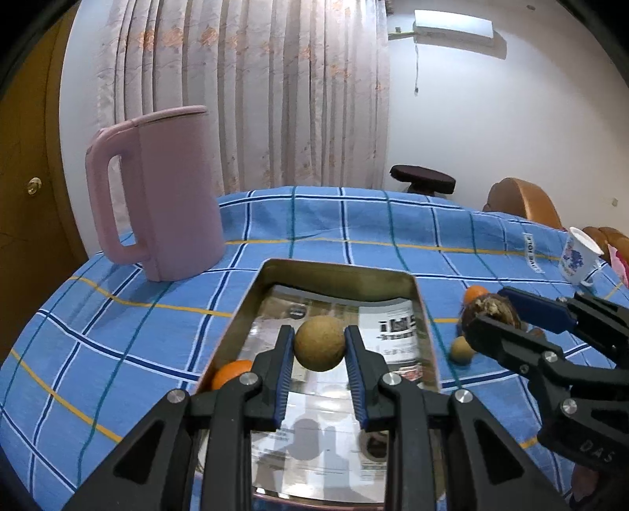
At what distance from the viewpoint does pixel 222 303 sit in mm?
248

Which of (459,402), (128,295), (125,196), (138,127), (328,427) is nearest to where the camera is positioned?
(459,402)

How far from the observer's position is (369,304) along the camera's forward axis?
0.817ft

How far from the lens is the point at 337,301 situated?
25.2cm

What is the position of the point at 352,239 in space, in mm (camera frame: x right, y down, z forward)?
(55, -48, 364)

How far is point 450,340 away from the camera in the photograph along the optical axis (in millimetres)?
208

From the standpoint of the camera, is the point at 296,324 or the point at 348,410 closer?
the point at 348,410

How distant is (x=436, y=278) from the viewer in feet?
0.965

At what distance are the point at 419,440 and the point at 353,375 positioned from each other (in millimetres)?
43

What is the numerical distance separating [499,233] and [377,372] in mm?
428

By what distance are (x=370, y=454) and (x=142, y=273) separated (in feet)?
1.160

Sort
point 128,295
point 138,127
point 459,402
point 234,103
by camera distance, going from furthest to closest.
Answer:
point 234,103, point 128,295, point 138,127, point 459,402

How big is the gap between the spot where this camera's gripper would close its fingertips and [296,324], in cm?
9.9

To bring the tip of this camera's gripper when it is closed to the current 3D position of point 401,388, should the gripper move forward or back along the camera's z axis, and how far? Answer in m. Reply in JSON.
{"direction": "back", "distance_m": 0.059}

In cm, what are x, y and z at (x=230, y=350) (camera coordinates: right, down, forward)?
(-6.5, 6.0, 16.9)

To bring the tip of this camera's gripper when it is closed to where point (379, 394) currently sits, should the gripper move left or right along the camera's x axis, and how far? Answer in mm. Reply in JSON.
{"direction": "right", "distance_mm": 22}

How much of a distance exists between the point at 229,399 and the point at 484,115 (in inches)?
113.03

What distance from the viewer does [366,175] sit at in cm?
214.6

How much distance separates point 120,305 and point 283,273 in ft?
0.707

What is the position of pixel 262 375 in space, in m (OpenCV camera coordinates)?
(-0.020, 0.039, 0.083)

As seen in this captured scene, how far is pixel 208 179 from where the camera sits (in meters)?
0.271

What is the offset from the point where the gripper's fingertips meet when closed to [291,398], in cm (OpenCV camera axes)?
(-1.8, 6.1, 3.3)

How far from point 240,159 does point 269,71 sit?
0.498 m

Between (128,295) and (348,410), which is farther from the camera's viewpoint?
(128,295)

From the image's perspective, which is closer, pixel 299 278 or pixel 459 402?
pixel 459 402

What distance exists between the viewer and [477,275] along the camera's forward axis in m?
0.303

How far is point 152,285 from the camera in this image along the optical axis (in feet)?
0.874
